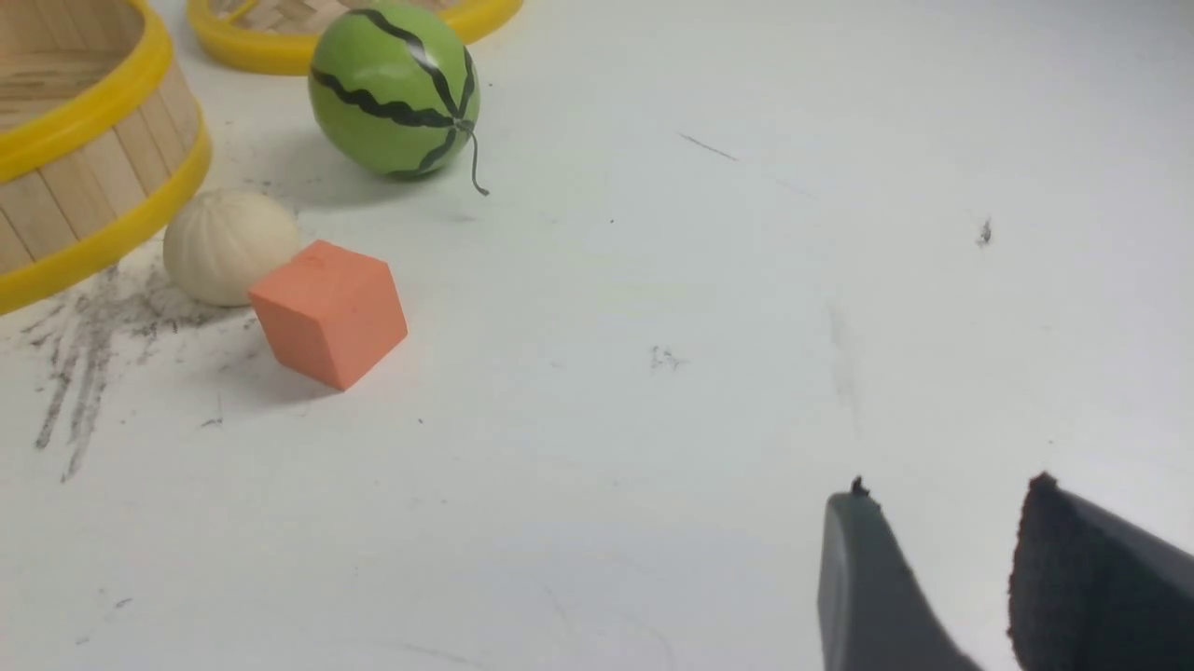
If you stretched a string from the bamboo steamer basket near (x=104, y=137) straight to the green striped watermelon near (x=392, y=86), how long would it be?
4.7 in
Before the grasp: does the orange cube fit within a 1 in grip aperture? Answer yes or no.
no
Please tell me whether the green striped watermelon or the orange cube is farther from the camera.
the green striped watermelon
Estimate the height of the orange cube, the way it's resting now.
1.5 in
